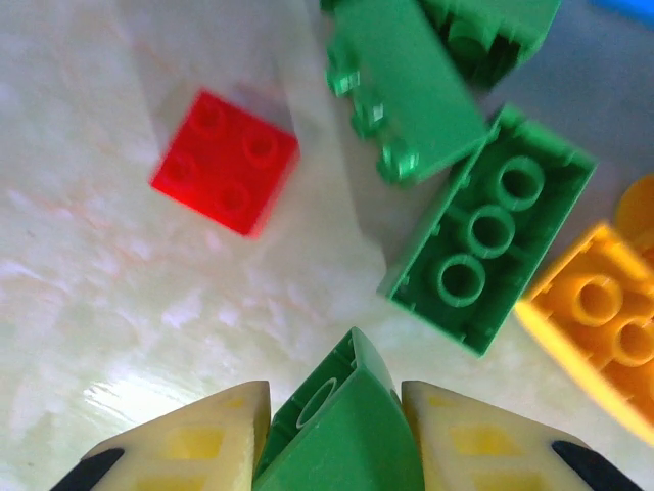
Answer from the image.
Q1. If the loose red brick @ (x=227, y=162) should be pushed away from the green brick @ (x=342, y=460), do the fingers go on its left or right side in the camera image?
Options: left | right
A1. right

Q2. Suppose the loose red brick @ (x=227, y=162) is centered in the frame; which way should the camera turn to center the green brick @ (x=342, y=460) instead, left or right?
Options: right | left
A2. right

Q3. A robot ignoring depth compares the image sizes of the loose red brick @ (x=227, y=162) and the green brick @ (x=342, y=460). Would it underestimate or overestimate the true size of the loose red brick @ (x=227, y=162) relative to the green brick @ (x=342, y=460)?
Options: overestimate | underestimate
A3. underestimate

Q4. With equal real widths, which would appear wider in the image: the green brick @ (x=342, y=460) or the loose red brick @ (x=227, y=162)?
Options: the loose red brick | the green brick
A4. the green brick

